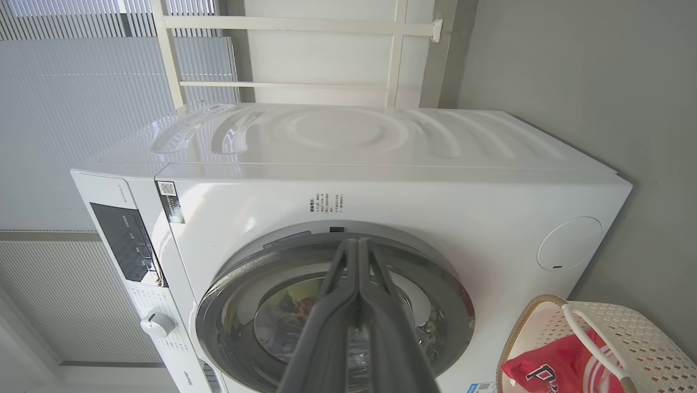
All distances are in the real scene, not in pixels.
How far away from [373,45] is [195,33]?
0.59 m

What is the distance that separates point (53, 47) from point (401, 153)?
1.24 meters

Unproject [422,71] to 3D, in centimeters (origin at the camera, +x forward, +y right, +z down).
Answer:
(103.9, 25.8, -43.6)

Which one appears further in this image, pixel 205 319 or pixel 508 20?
pixel 508 20

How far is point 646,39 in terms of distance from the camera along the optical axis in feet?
1.28

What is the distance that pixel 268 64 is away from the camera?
1.02 metres

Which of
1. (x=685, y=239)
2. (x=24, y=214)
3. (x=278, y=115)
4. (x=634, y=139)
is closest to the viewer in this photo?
(x=685, y=239)

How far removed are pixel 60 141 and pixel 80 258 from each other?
1.819ft

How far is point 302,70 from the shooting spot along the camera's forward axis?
1.03m

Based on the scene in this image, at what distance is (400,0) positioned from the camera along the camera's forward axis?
920 mm

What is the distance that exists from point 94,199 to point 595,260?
0.76m

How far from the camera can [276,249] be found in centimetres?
38.8

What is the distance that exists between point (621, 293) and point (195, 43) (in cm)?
124.4

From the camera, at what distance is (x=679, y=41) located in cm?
34.6

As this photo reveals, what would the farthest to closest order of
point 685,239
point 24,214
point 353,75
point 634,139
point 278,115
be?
point 24,214 > point 353,75 > point 278,115 > point 634,139 > point 685,239

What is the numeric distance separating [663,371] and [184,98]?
1.25 metres

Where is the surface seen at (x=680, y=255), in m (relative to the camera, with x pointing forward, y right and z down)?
(0.351, 0.414, 0.073)

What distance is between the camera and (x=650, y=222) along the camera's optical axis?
0.39 m

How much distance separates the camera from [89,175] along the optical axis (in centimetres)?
38.6

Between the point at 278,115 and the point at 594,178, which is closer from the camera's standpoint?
the point at 594,178

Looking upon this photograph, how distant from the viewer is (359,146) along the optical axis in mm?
491

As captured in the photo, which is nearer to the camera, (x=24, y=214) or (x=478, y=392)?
(x=478, y=392)

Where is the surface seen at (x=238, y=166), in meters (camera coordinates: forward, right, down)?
(0.417, -0.152, -0.042)
